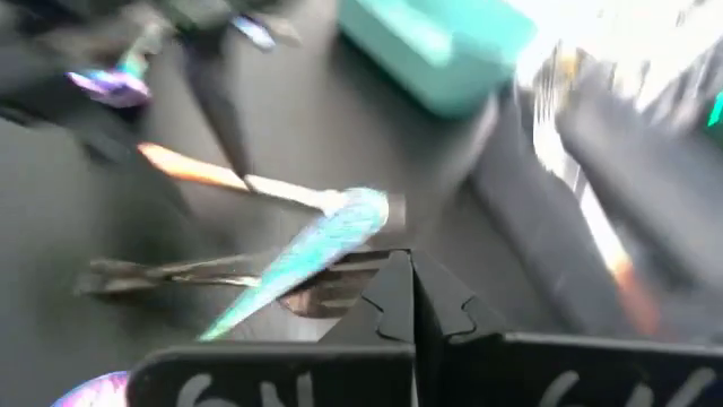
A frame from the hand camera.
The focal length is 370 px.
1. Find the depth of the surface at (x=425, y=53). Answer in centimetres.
31.8
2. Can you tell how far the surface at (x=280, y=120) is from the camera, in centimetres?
29.5
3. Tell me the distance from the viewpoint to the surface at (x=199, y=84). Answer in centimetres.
16.8
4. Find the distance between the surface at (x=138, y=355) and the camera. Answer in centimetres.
17.3
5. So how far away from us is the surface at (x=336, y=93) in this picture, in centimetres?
33.8
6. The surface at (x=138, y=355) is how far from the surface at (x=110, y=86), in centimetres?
16.7
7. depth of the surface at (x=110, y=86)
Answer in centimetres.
23.0
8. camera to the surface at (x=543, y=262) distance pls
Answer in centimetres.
26.3
